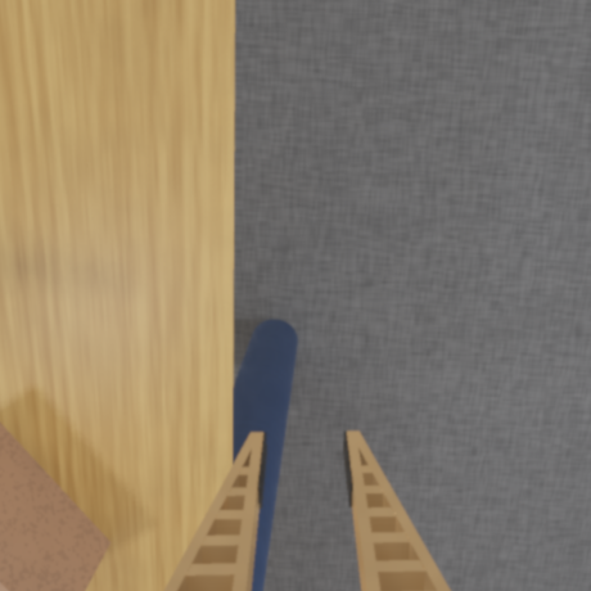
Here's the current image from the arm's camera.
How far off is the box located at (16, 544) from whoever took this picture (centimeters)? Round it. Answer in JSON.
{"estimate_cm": 26}

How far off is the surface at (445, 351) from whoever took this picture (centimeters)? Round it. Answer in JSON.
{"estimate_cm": 102}

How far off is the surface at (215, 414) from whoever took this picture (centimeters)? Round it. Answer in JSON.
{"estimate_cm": 28}

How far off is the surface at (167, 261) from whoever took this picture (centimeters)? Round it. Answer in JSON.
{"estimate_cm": 26}

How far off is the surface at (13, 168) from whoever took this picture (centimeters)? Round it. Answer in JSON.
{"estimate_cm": 25}

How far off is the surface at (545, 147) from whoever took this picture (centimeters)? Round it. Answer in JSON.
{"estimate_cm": 90}

